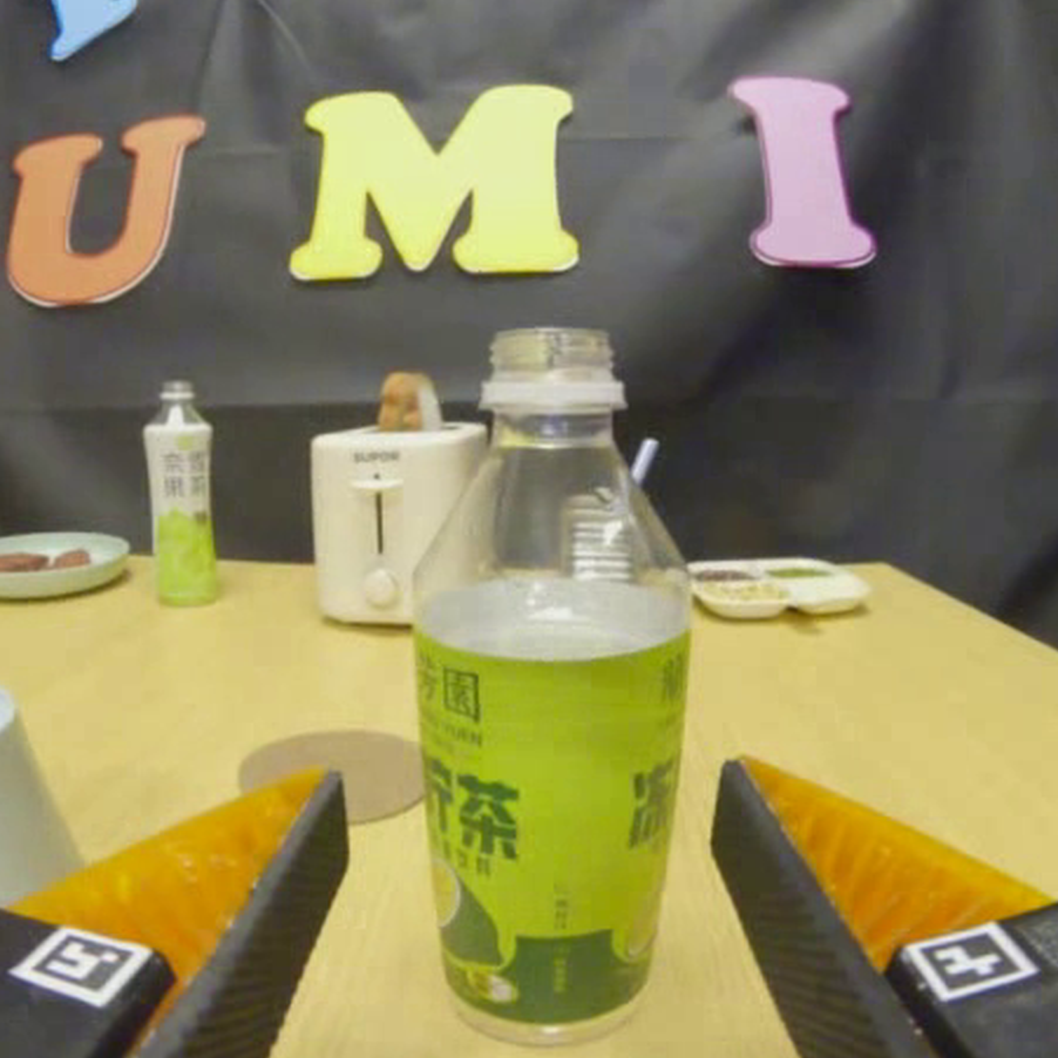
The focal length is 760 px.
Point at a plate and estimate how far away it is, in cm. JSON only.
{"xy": [10, 585], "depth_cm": 55.6}
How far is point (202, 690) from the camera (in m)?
0.42
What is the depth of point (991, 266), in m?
0.80
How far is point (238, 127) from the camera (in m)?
0.83
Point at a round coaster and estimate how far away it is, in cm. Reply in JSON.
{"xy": [376, 756], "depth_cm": 34.8}
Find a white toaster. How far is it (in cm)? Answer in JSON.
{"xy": [385, 475], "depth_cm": 53.9}
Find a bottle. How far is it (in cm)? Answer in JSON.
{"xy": [552, 585], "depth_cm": 13.7}
